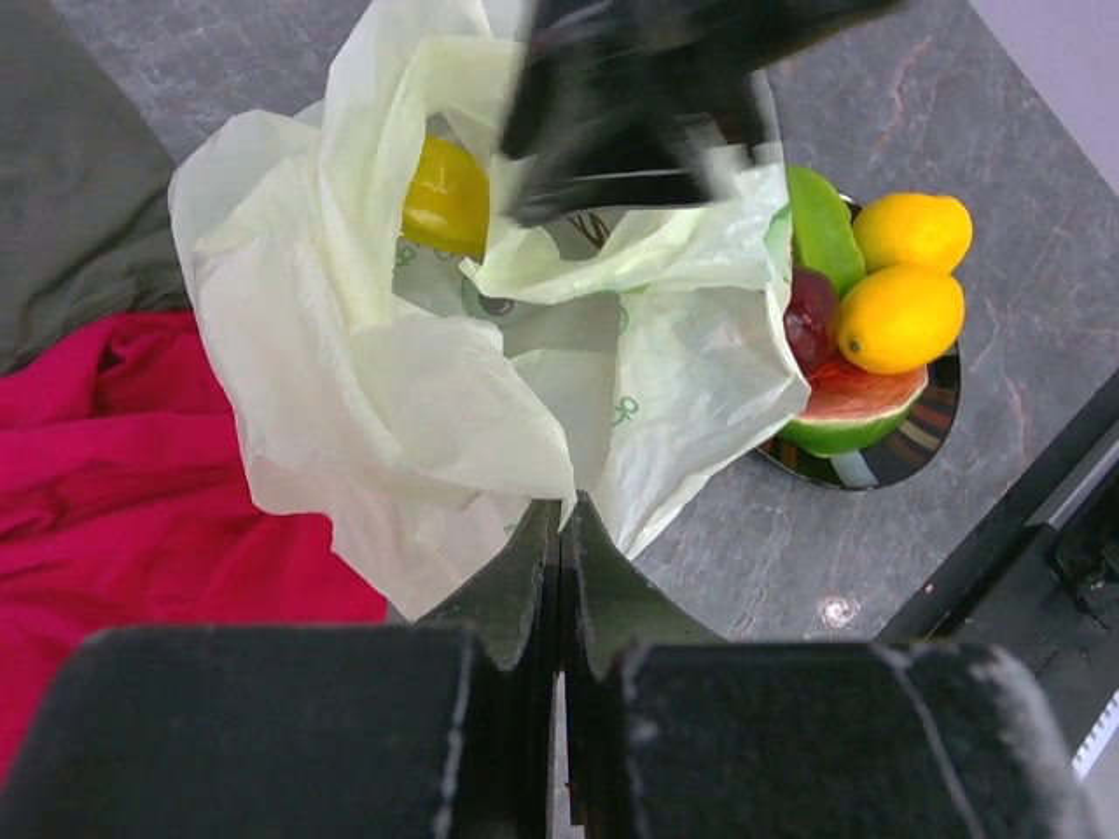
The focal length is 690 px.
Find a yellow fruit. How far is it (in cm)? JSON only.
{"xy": [903, 315], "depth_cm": 39.8}
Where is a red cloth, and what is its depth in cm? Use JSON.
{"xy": [130, 520], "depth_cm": 29.3}
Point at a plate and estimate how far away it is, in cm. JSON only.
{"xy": [903, 453], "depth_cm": 45.3}
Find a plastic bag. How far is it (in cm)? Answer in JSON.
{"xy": [410, 402], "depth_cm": 17.9}
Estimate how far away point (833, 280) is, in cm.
43.0
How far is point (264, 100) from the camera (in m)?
0.405
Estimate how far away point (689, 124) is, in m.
0.198
